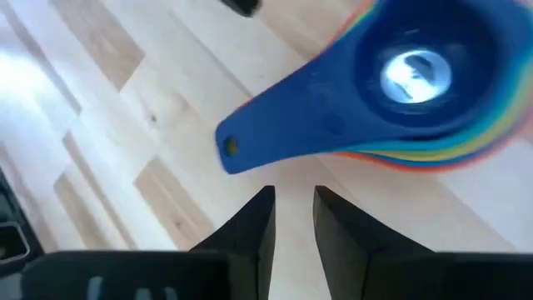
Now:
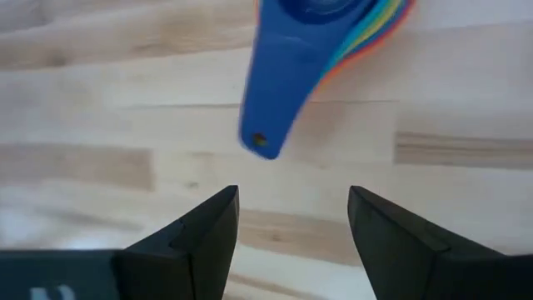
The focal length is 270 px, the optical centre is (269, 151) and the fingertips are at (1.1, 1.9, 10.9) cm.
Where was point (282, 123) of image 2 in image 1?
[264, 155]
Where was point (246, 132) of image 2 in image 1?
[224, 128]
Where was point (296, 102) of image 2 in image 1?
[292, 151]
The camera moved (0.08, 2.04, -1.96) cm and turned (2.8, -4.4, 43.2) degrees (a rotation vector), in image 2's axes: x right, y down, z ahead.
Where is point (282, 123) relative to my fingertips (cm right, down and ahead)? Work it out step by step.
Same point in image 1: (264, 155)
Lens distortion: small
Corrected for the turn = (264, 155) rotated by (-2.8, 4.4, -43.2) degrees = (292, 162)
Shift in y = 162 - 123 = 39 px
Pixels from centre = 162 - 151 = 11 px
Depth = (focal length * move down - pixels from centre * move ahead) / shift = (270 * 2.04 - 11 * (-1.96)) / 39 = (550.8 - (-21.56)) / 39 = 572.36 / 39 = 14.7 cm
Right of the camera = (x - centre x) * depth / focal length = (282 - 269) * 14.7 / 270 = 0.7 cm
Down from the camera = (y - centre y) * depth / focal length = (123 - 151) * 14.7 / 270 = -1.5 cm
From the fingertips = (right, down, depth) - fingertips = (0.7, -1.5, 14.7) - (1.1, 1.9, 10.9) = (-0.4, -3.4, 3.8) cm
If I closed now, would that point be between the fingertips? no
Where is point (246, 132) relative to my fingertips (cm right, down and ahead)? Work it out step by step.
Same point in image 1: (224, 128)
Lens distortion: small
Corrected for the turn = (224, 128) rotated by (-2.8, 4.4, -43.2) degrees = (244, 169)
Shift in y = 169 - 132 = 37 px
Pixels from centre = 169 - 151 = 18 px
Depth = (focal length * move down - pixels from centre * move ahead) / shift = (270 * 2.04 - 18 * (-1.96)) / 37 = (550.8 - (-35.28)) / 37 = 586.08 / 37 = 15.8 cm
Right of the camera = (x - centre x) * depth / focal length = (246 - 269) * 15.8 / 270 = -1.3 cm
Down from the camera = (y - centre y) * depth / focal length = (132 - 151) * 15.8 / 270 = -1.1 cm
From the fingertips = (right, down, depth) - fingertips = (-1.3, -1.1, 15.8) - (1.1, 1.9, 10.9) = (-2.4, -3.0, 4.9) cm
If I closed now, would that point be between the fingertips? no
